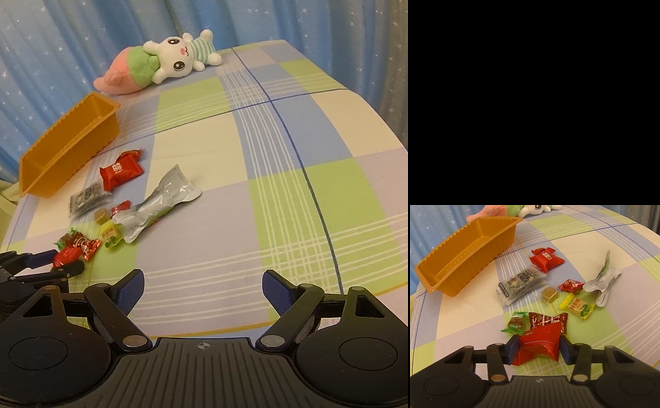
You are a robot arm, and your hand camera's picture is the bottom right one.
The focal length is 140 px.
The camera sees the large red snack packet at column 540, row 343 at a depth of 13 centimetres.
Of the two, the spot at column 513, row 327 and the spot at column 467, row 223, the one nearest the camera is the spot at column 513, row 327.
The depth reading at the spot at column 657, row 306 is 17 centimetres.
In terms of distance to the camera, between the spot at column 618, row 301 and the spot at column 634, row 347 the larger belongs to the spot at column 618, row 301.
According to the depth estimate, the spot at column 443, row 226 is 55 centimetres from the camera.
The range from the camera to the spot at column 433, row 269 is 33 centimetres.
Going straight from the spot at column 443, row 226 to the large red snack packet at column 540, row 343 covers 81 centimetres.
